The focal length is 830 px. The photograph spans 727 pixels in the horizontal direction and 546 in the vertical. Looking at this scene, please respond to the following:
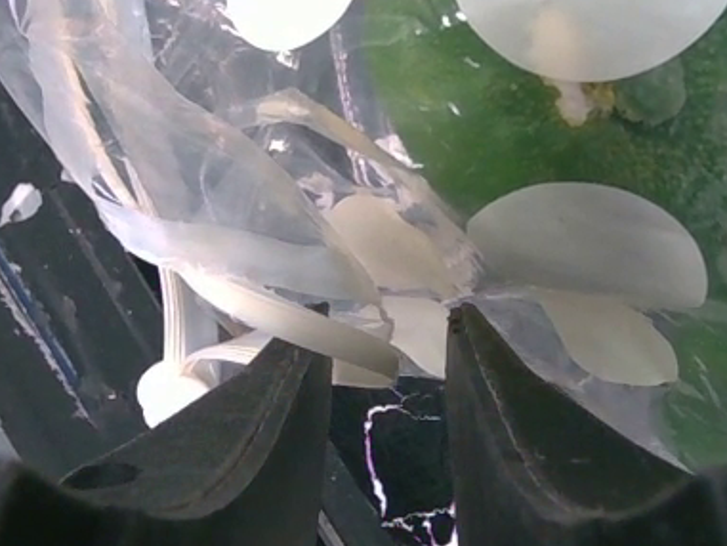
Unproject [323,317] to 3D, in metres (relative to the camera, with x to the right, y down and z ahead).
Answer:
(-0.006, 0.007, 0.135)

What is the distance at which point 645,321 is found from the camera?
0.380ft

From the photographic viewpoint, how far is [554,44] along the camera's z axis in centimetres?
8.2

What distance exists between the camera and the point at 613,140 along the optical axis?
0.088 m

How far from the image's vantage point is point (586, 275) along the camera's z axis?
10.5 cm

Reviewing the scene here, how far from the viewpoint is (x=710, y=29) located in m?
0.077

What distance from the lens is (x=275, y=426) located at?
0.092 metres

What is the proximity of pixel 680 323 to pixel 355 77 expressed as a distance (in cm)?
5.4

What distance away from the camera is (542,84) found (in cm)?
8.6

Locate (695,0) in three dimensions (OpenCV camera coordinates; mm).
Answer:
(32, -26, 76)

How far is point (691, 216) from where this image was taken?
91mm

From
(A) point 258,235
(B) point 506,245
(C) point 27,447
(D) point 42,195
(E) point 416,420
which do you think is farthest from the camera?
(C) point 27,447

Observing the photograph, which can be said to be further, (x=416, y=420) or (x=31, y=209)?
(x=31, y=209)

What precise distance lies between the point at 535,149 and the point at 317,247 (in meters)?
0.048

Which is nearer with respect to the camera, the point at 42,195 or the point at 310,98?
the point at 310,98

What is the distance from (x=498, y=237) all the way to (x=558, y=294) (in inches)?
0.64
